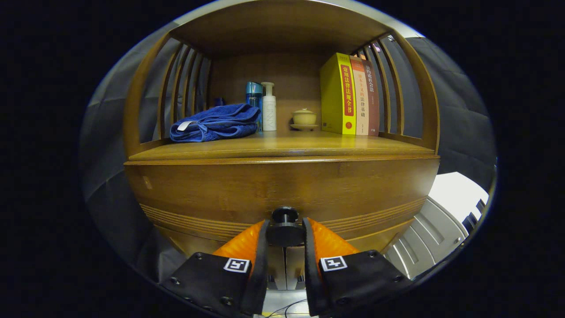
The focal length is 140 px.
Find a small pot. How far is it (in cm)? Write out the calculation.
Position in the image: (303, 116)
Opposite edges: (292, 116), (316, 116)
Size in pixels = 316 - 292 = 24 px
Physical size ≈ 7.7 cm
Distance from the camera = focal length · physical size / size in pixels = 140 · 7.7 / 24 = 44.9 cm
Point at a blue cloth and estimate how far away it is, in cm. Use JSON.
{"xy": [226, 122], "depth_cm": 25.2}
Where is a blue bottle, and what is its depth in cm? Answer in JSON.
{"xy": [254, 88], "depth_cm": 41.0}
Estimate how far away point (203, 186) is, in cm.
14.7
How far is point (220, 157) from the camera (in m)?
0.145
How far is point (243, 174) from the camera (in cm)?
14.3
